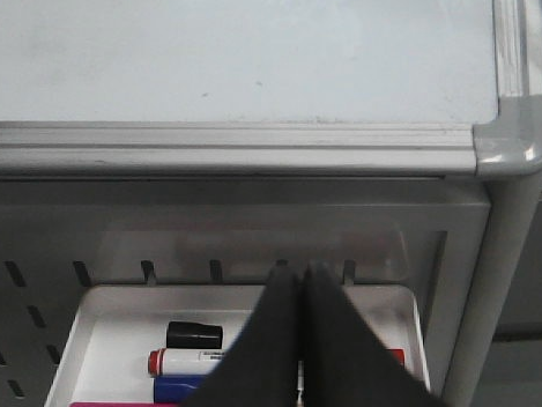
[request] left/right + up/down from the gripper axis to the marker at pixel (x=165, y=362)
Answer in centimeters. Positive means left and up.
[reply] [+7.6, -15.3]
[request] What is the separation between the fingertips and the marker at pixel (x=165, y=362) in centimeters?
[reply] 23.7
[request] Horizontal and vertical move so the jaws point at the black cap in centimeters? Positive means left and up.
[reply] [+6.9, -14.8]
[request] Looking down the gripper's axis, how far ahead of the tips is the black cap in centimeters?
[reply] 18.1
